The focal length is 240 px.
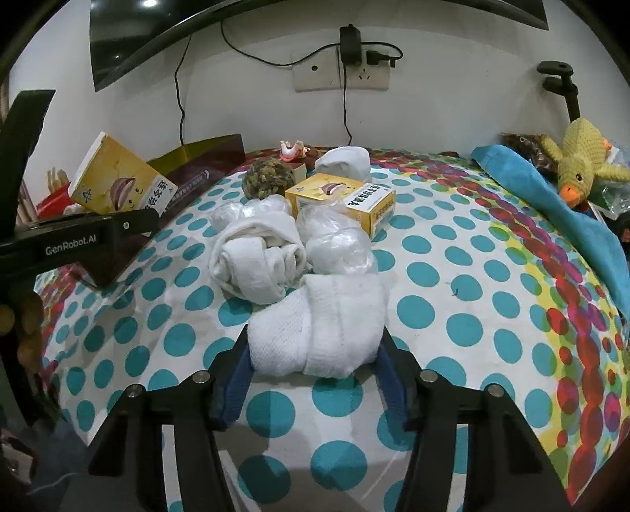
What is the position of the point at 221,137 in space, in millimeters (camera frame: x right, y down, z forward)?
(-174, -244, 384)

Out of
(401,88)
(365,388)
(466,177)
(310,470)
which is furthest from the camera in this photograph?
(401,88)

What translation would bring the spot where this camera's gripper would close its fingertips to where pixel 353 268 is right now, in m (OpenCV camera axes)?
(0.022, -0.036, 0.008)

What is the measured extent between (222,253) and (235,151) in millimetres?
318

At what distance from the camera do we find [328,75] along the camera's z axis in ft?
1.08

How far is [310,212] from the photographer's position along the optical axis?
0.17 m

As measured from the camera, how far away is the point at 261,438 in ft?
0.30

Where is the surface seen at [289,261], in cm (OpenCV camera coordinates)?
(-1.4, -0.3, 13.9)

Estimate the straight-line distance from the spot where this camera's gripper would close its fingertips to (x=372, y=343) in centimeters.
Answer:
3.9

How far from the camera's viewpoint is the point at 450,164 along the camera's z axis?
0.33 meters

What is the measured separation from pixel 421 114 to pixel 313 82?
0.20 meters

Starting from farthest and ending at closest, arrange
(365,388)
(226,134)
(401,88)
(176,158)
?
1. (226,134)
2. (176,158)
3. (401,88)
4. (365,388)

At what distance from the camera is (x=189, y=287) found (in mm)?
171

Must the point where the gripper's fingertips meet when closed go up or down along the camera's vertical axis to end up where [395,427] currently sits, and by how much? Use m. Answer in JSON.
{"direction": "down", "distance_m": 0.037}

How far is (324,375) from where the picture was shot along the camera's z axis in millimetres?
102

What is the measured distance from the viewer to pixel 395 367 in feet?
0.27

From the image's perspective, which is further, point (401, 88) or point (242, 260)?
point (401, 88)

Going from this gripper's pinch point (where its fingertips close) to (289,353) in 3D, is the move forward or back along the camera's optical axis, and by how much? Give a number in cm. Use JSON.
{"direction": "back", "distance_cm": 3.2}

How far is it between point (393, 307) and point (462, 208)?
168 mm

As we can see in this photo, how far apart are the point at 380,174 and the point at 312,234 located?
200 millimetres

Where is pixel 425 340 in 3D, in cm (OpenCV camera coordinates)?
(6.2, 4.1, 12.2)

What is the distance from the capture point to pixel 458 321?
127mm

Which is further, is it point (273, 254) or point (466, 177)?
point (466, 177)

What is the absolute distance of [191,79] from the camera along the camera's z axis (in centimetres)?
36.6

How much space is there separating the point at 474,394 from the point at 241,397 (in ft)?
0.29

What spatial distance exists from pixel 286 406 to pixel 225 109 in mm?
540

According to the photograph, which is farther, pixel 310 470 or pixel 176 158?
pixel 176 158
